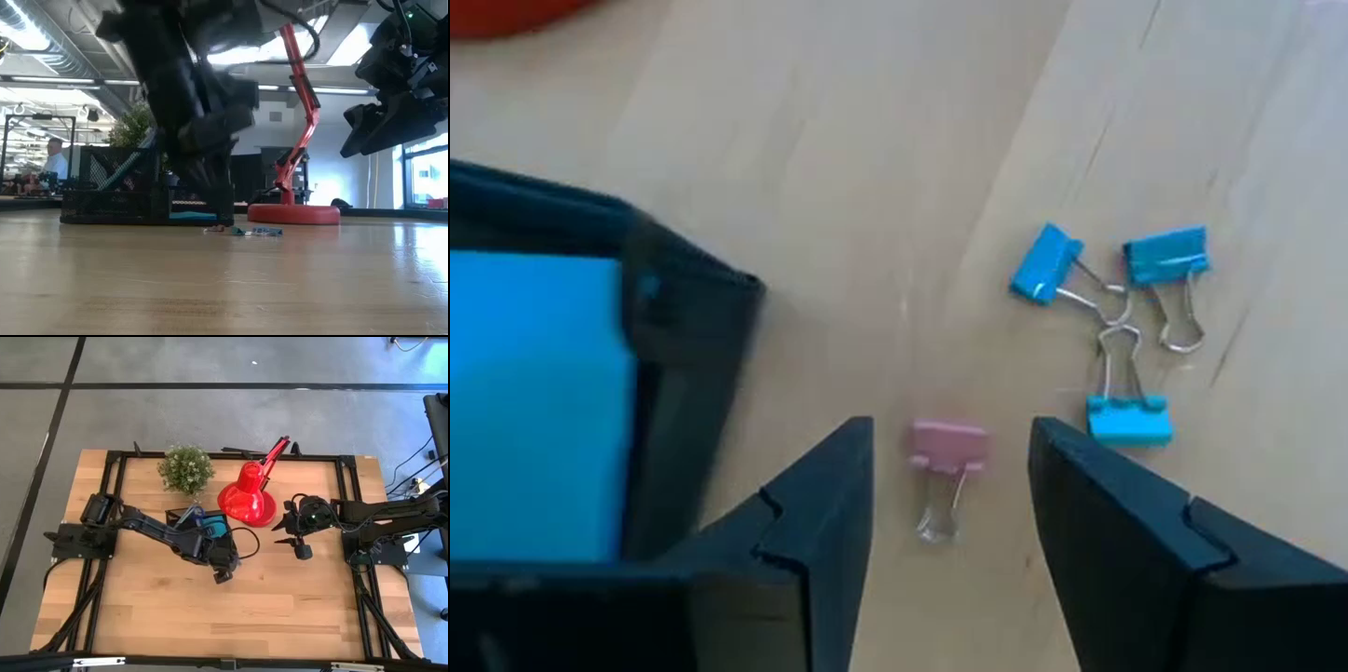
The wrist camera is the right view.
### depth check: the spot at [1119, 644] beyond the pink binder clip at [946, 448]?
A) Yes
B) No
B

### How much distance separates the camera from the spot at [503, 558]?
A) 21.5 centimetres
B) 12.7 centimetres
B

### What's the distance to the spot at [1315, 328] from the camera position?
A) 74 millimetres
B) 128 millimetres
B

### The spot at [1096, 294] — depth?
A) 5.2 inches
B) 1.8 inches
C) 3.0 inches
A

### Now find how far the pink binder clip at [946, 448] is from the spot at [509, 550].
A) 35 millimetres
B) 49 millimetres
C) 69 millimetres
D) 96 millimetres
D

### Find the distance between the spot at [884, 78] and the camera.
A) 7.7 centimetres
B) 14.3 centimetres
B

